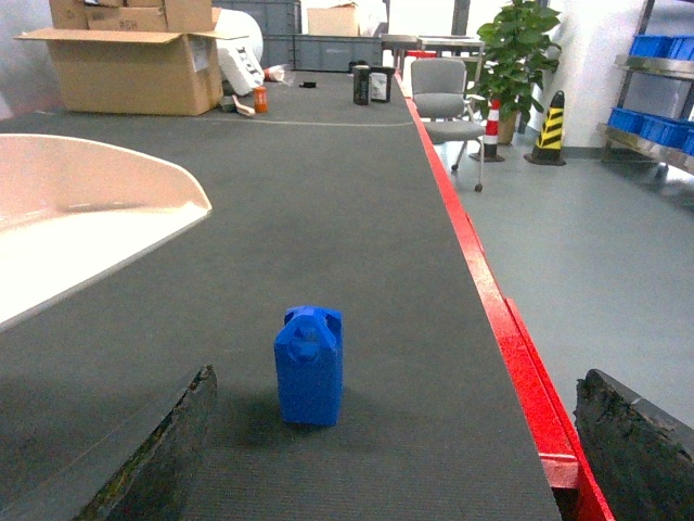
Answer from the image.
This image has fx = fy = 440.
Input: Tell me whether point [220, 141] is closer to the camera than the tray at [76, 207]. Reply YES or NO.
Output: NO
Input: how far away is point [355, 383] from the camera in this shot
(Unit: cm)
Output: 39.2 cm
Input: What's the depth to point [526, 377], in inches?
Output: 16.2 in
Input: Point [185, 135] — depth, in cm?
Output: 122.1 cm
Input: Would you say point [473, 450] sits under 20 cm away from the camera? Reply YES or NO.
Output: NO
